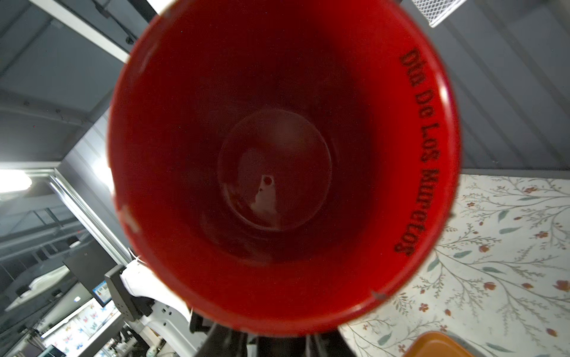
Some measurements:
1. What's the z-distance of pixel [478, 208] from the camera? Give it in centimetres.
43.7 centimetres
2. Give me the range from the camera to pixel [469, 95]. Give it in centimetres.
43.6 centimetres
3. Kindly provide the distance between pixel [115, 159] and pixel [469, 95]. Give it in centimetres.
62.7 centimetres
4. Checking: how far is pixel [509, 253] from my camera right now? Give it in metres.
0.336 metres
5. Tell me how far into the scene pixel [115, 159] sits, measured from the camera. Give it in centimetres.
5.8 centimetres
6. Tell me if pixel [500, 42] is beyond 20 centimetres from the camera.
yes
